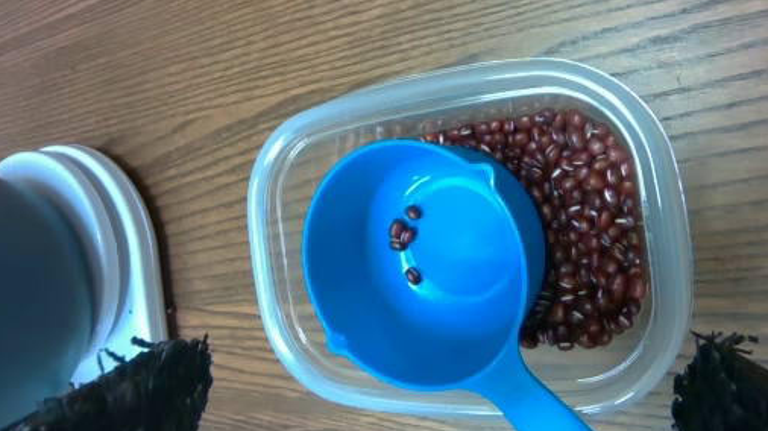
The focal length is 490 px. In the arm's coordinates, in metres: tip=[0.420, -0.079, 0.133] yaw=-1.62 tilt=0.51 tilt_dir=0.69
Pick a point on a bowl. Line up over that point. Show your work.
Bowl: at (603, 377)
Going straight down, the gripper lands at: (526, 285)
Error right in the image ≈ 0.023 m
Error up in the image ≈ -0.030 m
Image right, in the arm's axes = (cos(yaw), sin(yaw)) = (cos(-1.62), sin(-1.62)) = (-0.049, -0.999)
Image up, in the arm's axes = (-sin(yaw), cos(yaw)) = (0.999, -0.049)
Move = error right · image right + error up · image up = 0.023 · (-0.049, -0.999) + (-0.030) · (0.999, -0.049) = (-0.031, -0.022) m
New position = tip + move = (0.420, -0.079) + (-0.031, -0.022) = (0.389, -0.101) m
Length of the move = √((-0.031)² + (-0.022)²) = 0.038 m
Already lined up (within 0.02 m)? 0.038 ≥ 0.02, so no
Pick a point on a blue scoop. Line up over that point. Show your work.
Blue scoop: at (428, 333)
Going straight down, the gripper lands at: (526, 285)
Error right in the image ≈ -0.046 m
Error up in the image ≈ -0.030 m
Image right, in the arm's axes = (cos(yaw), sin(yaw)) = (cos(-1.62), sin(-1.62)) = (-0.049, -0.999)
Image up, in the arm's axes = (-sin(yaw), cos(yaw)) = (0.999, -0.049)
Move = error right · image right + error up · image up = -0.046 · (-0.049, -0.999) + (-0.030) · (0.999, -0.049) = (-0.028, 0.047) m
New position = tip + move = (0.420, -0.079) + (-0.028, 0.047) = (0.392, -0.032) m
Length of the move = √((-0.028)² + 0.047²) = 0.055 m
Already lined up (within 0.02 m)? 0.055 ≥ 0.02, so no
